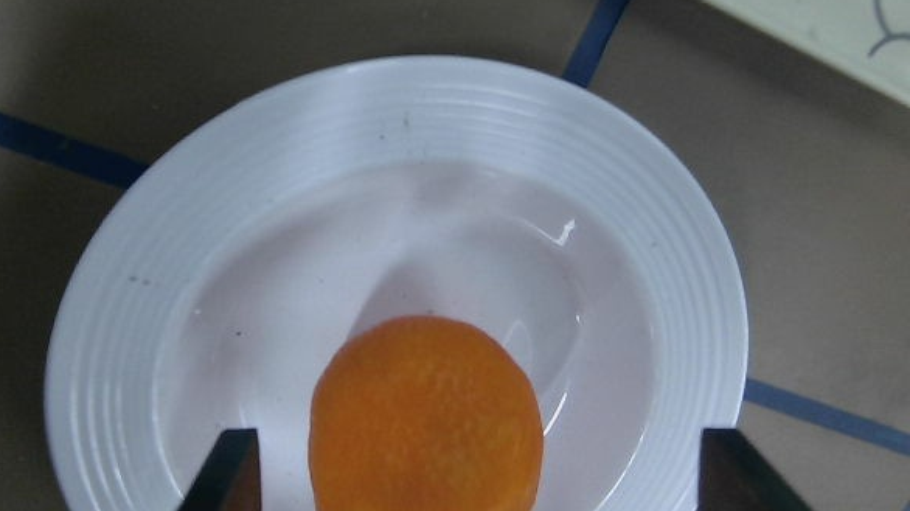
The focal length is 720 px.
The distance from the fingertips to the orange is 3cm.
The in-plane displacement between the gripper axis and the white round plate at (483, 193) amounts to 1cm to the right and 5cm up.
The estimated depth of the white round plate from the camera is 22cm.
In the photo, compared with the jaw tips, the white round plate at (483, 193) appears higher.
